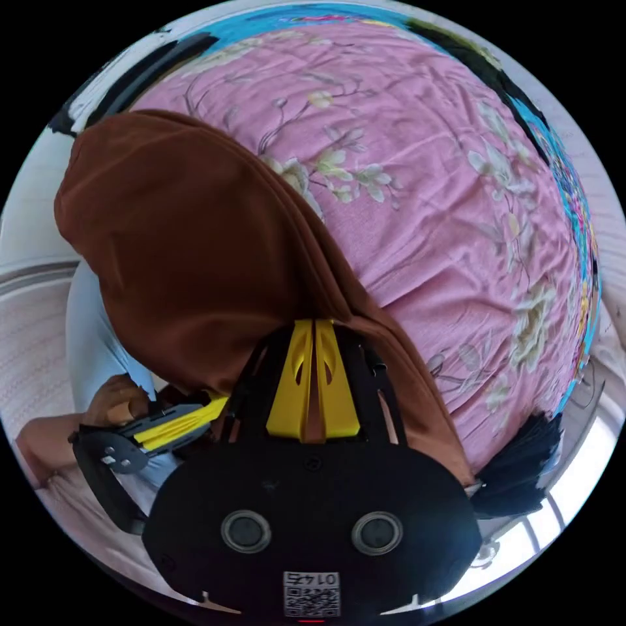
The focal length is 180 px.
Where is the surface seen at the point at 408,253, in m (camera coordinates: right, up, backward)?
(0.100, 0.066, -0.167)

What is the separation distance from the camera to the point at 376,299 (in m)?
0.178

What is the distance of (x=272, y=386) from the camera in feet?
0.245

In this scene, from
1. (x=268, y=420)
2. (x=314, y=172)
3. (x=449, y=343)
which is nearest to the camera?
(x=268, y=420)

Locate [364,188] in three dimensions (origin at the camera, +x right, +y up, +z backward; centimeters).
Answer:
(5.1, 12.7, -14.9)

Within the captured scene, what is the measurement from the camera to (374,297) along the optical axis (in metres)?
0.178

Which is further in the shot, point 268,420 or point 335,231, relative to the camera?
point 335,231

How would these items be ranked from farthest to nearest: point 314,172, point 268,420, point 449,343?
1. point 449,343
2. point 314,172
3. point 268,420

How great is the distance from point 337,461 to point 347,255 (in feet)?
0.526

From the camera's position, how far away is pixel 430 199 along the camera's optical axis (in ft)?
0.506

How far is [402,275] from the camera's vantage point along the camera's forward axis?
17.3 cm

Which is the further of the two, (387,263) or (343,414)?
(387,263)

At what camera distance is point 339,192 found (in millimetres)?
149

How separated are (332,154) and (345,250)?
10.4cm

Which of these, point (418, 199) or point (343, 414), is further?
point (418, 199)

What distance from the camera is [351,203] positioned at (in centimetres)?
15.2

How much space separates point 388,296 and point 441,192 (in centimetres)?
14.9

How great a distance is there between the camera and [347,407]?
0.066 meters

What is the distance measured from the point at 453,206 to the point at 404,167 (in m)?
0.078

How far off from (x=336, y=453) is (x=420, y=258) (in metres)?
0.195

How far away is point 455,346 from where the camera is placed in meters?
0.196

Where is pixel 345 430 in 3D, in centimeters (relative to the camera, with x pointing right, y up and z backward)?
(1.2, -4.1, -5.8)

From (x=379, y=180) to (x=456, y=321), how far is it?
0.622 feet
